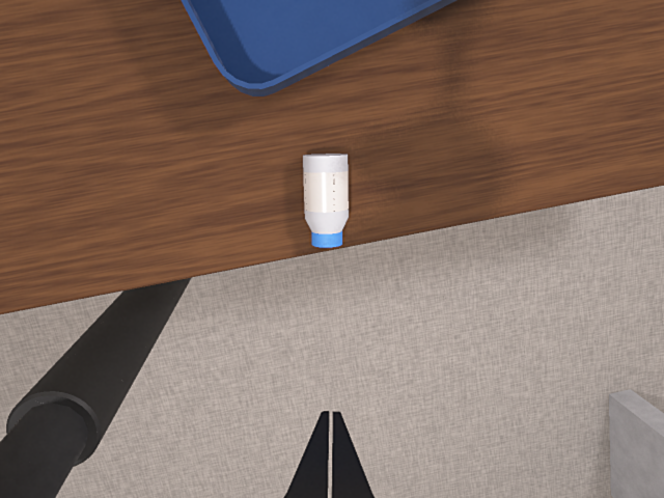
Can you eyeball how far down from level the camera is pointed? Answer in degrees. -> 75
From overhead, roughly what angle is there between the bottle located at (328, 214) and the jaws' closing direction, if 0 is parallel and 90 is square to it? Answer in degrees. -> 88
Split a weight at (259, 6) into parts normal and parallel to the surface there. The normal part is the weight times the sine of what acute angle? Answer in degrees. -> 90
